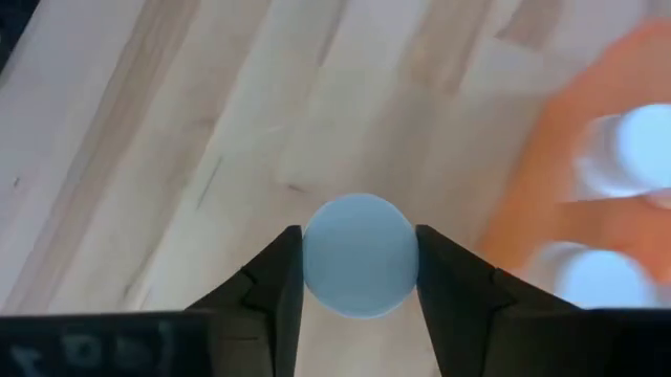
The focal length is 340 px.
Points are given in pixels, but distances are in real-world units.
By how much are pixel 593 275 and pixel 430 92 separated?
0.132 meters

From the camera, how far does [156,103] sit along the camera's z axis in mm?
213

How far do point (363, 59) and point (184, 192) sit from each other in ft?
0.457

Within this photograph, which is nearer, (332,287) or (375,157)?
(332,287)

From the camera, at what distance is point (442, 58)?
0.218 meters

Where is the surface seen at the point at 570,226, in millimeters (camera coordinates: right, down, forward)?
(145, 24, 207)

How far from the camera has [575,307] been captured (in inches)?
2.39

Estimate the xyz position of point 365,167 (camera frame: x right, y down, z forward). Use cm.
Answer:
(1.9, -1.2, 21.0)

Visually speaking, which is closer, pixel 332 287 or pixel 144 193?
pixel 332 287

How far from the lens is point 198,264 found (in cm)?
20.3

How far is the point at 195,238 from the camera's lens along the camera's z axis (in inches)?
8.05

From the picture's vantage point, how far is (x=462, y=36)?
220 mm

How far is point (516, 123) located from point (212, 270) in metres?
0.208

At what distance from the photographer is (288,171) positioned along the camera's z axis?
0.209 metres

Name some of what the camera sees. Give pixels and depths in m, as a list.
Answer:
- white cap (359,265): 0.100 m

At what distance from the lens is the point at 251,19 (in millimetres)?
220

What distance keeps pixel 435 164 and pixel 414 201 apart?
2.6 cm

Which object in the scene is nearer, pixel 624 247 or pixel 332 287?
pixel 332 287
